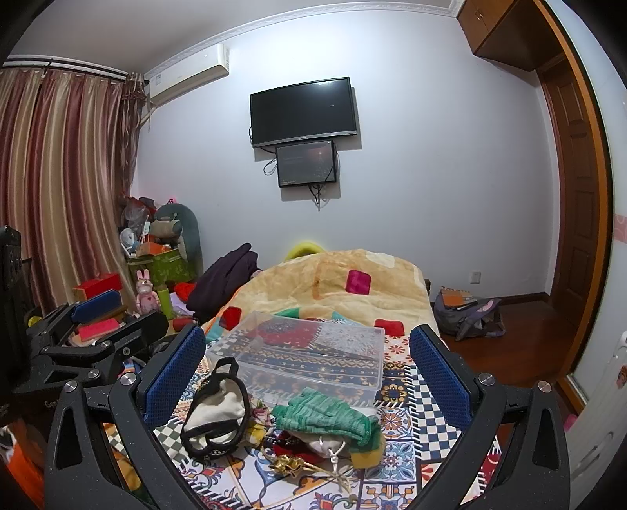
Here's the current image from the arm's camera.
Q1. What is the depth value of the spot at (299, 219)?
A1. 170.6 cm

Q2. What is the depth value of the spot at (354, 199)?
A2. 158.5 cm

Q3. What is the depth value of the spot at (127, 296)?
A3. 153.0 cm

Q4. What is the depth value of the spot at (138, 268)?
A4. 155.5 cm

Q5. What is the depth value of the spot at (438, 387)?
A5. 8.0 cm

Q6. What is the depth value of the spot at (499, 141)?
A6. 120.3 cm

